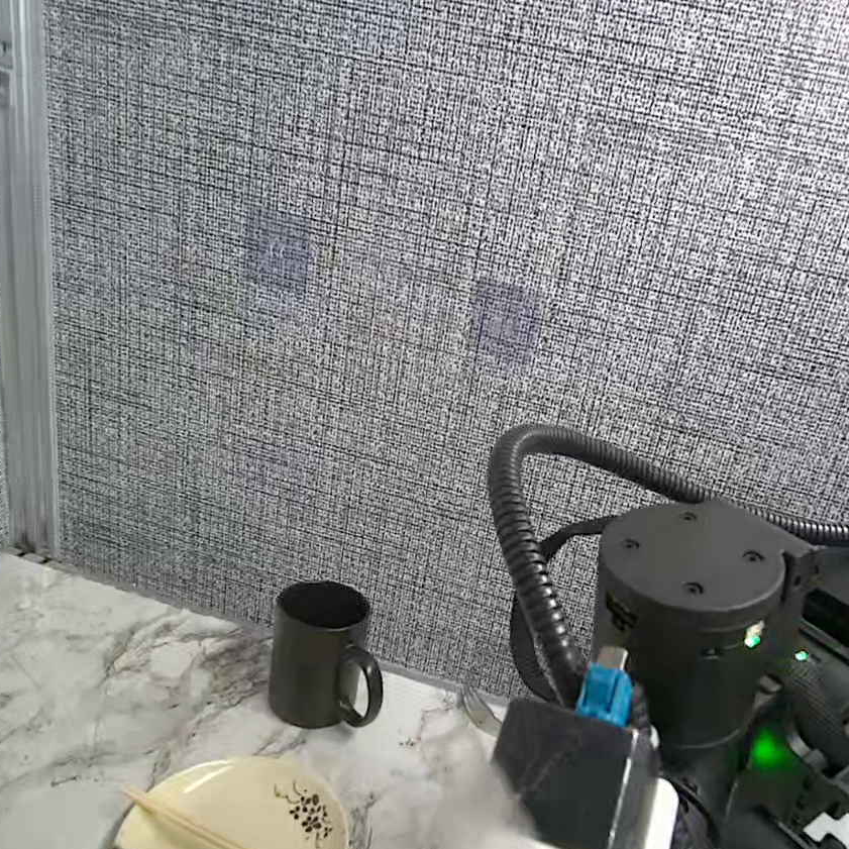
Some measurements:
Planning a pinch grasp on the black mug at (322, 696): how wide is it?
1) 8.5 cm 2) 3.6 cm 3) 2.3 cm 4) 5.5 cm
1) 8.5 cm
